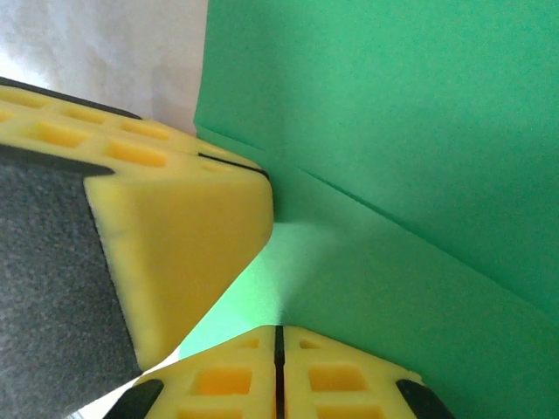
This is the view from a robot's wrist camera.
Operator: Are the camera and the green paper at x=419, y=131 more than 4 cm apart? True or false?
Robot: True
Operator: Work out how far the point at x=228, y=13 is from the camera's viewpoint. Use centimetres. Number only.
Robot: 7.2
Operator: Along the viewing direction, how far away is the point at x=231, y=148? Use centimetres. Number only.
Robot: 8.3
Operator: Tell me the distance from the camera to the point at x=390, y=229. Use centimetres. Number only.
Robot: 6.6
Operator: How far is the point at x=272, y=202 from where the picture was taken? Use centimetres. Number only.
Robot: 8.1
Operator: Estimate the distance from the camera to the point at x=383, y=365. Use centimetres. Number only.
Robot: 6.8
